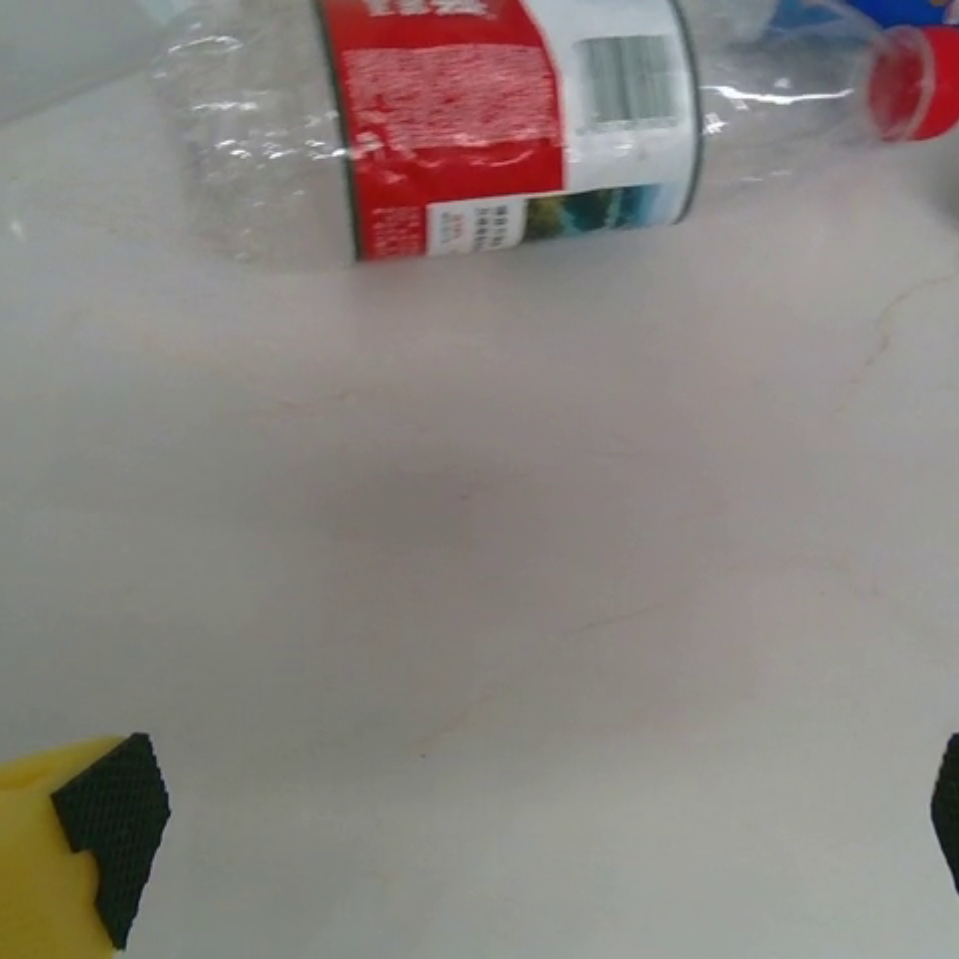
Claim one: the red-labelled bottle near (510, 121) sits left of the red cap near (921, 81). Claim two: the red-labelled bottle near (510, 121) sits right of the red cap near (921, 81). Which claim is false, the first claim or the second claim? The second claim.
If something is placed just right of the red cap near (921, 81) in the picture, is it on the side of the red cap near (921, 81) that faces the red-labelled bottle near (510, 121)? No.
